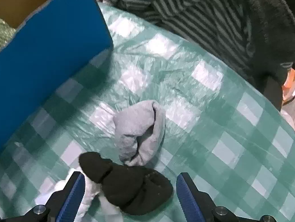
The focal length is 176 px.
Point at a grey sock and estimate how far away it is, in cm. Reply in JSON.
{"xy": [139, 132], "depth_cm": 14.9}
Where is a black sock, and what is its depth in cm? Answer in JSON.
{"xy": [134, 189], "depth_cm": 15.1}
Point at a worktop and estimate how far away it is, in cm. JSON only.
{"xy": [236, 175], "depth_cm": 17.5}
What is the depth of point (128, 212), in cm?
15.8
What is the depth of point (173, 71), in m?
0.205
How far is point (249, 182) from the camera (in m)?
0.171
